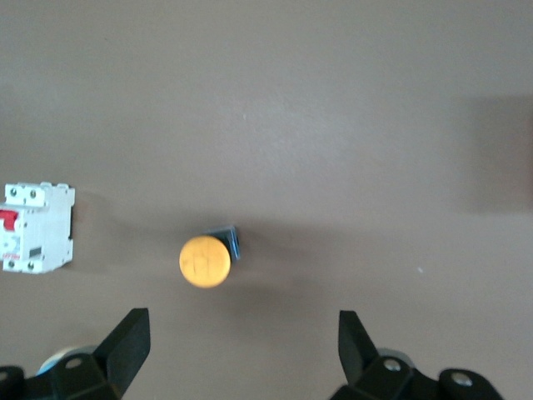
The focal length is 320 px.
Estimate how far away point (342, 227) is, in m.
0.318
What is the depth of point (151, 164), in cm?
31.8
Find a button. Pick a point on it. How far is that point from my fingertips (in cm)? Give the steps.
Where the fingertips would meet: pixel (247, 318), depth: about 16.4 cm
Button: pixel (206, 261), depth: about 24.5 cm
Ahead = object depth - fingertip depth = 24.5 - 16.4 = 8.1 cm
Right of the fingertips: about -3.7 cm
Down from the fingertips: about -1.4 cm
Distance = sqrt(ahead^2 + right^2 + down^2) = sqrt(8.1^2 + (-3.7)^2 + (-1.4)^2) = 9.0 cm
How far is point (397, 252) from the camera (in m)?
0.318
